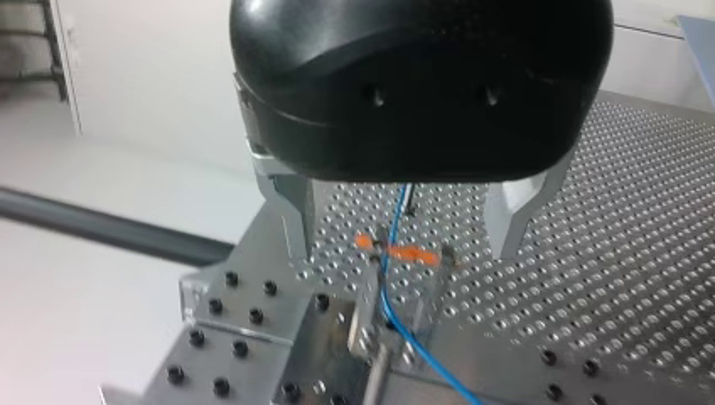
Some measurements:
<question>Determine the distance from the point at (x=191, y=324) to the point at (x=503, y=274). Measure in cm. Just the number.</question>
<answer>26</answer>
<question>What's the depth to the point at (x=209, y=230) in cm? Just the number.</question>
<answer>151</answer>
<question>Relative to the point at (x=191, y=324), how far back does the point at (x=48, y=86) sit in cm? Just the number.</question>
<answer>167</answer>
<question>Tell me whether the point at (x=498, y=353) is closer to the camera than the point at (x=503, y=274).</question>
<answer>Yes.</answer>
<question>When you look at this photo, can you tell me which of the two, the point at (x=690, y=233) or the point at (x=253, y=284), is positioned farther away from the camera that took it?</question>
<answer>point at (x=690, y=233)</answer>
